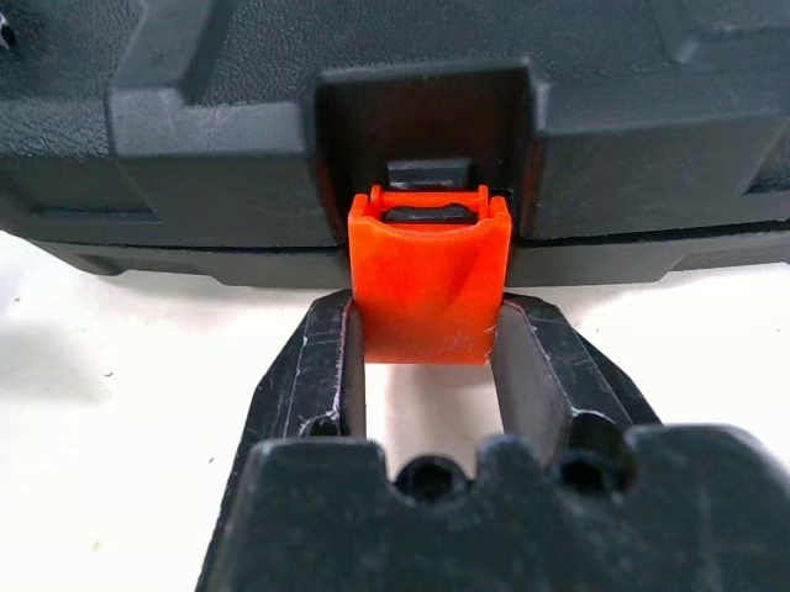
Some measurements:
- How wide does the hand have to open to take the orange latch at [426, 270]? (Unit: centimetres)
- approximately 3 centimetres
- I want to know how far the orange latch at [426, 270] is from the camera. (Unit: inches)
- approximately 4 inches
